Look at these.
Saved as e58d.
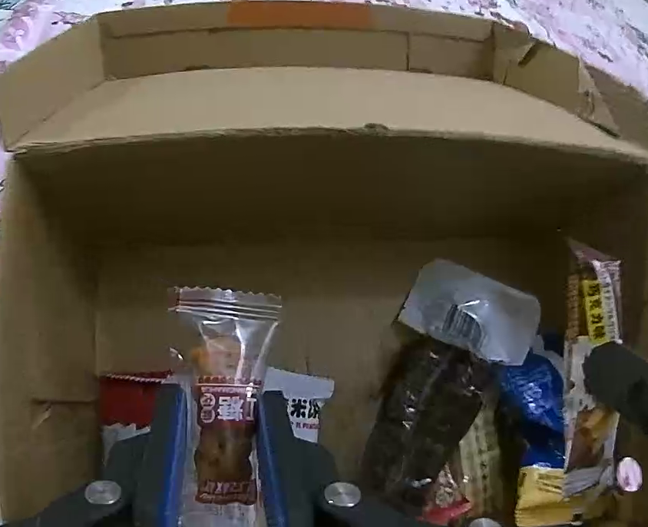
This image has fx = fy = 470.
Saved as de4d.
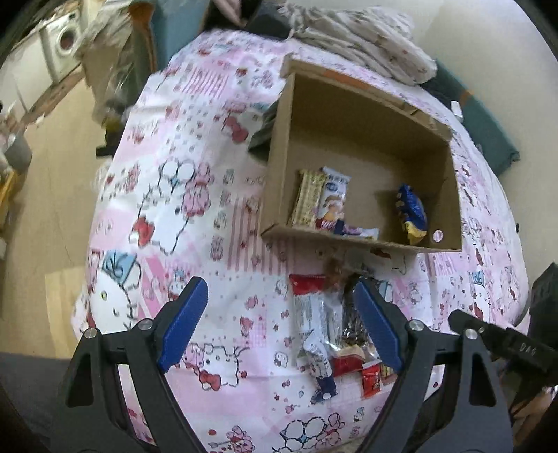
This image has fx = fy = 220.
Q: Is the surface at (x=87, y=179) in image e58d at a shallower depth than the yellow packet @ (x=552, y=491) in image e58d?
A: Yes.
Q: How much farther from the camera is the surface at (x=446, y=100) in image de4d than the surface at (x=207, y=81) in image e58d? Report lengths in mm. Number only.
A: 617
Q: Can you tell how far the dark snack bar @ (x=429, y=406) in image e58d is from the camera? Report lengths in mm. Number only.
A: 218
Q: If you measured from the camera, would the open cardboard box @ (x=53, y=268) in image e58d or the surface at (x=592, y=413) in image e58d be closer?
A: surface at (x=592, y=413) in image e58d
